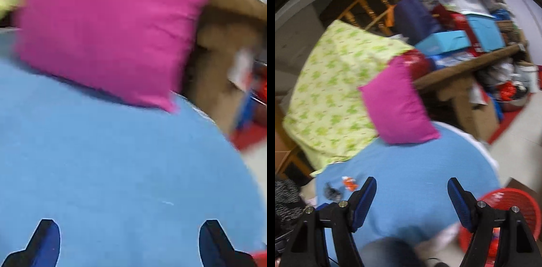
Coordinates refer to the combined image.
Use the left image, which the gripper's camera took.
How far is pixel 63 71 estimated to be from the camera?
555mm

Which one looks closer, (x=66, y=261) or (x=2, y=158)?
(x=66, y=261)

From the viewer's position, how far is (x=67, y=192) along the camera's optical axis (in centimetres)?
38.0

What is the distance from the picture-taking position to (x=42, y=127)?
46.2 cm

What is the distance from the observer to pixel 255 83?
133.5 cm

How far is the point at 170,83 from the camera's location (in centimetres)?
54.2

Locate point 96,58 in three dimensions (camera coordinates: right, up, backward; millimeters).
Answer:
(-63, 131, -499)

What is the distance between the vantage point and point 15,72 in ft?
1.927

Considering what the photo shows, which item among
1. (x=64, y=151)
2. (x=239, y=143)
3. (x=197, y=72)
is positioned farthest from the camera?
(x=239, y=143)

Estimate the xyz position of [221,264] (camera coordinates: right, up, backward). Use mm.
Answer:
(29, -43, -87)

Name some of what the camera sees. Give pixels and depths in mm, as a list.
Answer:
- pink cushion (123, 4): 442 mm
- bed (32, 167): 396 mm

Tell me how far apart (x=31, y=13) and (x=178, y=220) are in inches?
18.42

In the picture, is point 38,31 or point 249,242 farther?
point 38,31

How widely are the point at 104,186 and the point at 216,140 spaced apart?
0.844ft

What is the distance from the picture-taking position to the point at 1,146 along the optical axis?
0.411m

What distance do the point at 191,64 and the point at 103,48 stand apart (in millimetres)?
343

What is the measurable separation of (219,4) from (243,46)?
0.239 m

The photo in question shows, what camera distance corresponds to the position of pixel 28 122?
46.6 centimetres
